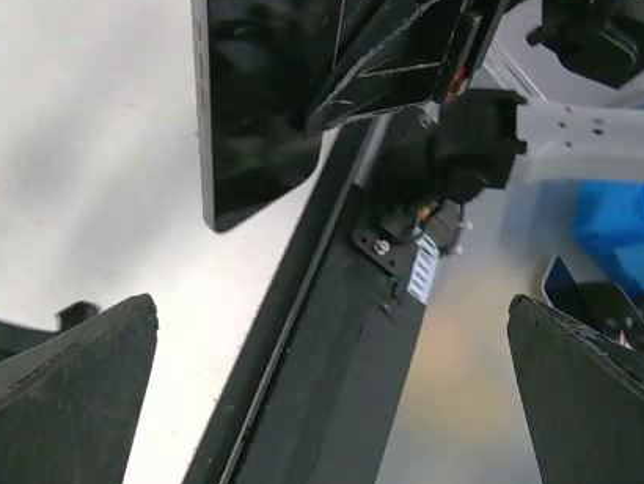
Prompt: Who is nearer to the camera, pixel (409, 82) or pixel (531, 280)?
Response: pixel (409, 82)

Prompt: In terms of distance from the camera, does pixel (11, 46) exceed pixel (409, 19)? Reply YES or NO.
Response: YES

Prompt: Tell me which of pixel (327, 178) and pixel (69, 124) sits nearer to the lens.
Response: pixel (69, 124)

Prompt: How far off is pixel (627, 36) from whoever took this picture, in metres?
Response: 0.339

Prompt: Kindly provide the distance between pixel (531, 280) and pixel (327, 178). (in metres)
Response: 0.327

